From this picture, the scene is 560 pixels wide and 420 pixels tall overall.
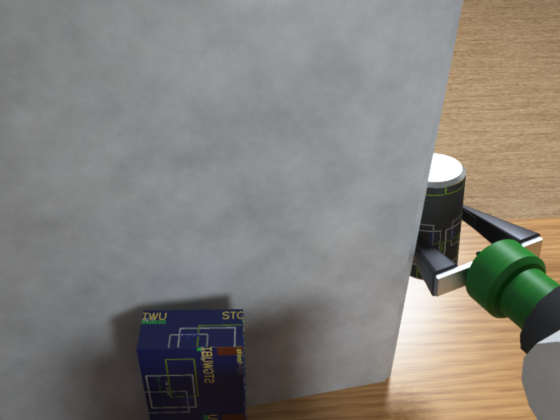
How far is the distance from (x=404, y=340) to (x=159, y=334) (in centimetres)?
34.8

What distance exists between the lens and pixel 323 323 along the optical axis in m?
0.648

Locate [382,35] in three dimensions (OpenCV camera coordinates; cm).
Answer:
(7.4, -12.5, 46.4)

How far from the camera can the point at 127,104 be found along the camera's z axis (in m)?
0.454

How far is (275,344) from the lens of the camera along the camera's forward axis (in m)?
0.652

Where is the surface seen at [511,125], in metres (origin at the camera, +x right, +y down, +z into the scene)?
(0.864, -0.316, 2.417)

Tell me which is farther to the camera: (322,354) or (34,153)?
(322,354)

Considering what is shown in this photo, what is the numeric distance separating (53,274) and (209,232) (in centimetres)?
13.1

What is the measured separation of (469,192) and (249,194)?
1.687m

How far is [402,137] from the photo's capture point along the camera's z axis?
525mm

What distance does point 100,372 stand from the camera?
0.620 meters

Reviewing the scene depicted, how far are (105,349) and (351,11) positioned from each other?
372 mm

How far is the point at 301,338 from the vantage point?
655 mm

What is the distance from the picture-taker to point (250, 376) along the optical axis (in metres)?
0.675

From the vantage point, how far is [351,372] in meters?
0.710

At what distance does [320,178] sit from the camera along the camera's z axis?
0.532 metres

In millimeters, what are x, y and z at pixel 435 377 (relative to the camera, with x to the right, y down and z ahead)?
(177, 192, 739)

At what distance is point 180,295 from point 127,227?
0.093 metres

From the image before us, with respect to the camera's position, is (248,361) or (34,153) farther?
(248,361)

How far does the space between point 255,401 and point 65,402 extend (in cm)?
19.6
